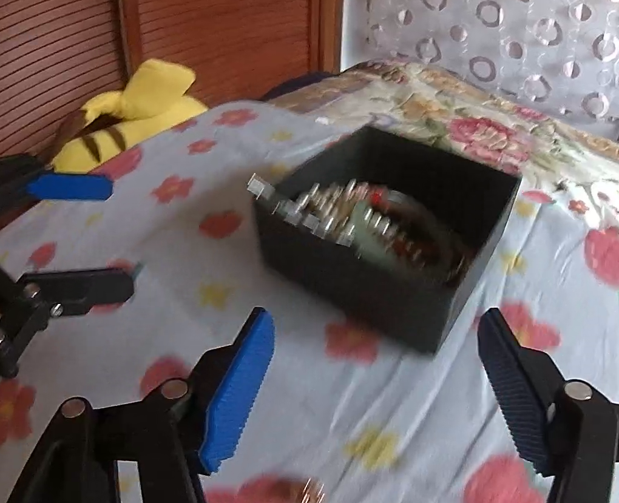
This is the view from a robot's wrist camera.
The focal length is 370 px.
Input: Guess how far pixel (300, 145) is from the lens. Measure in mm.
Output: 374
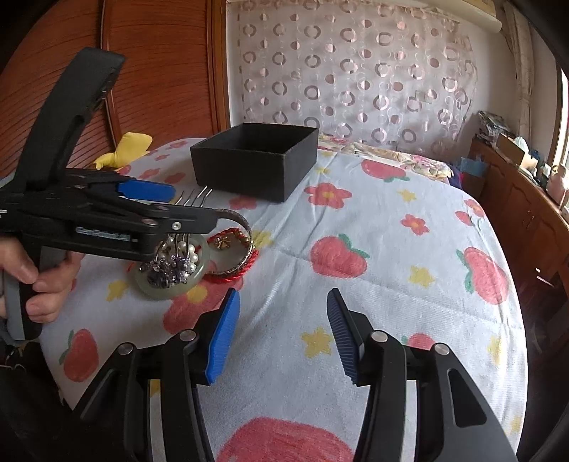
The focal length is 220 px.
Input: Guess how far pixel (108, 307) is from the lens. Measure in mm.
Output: 134
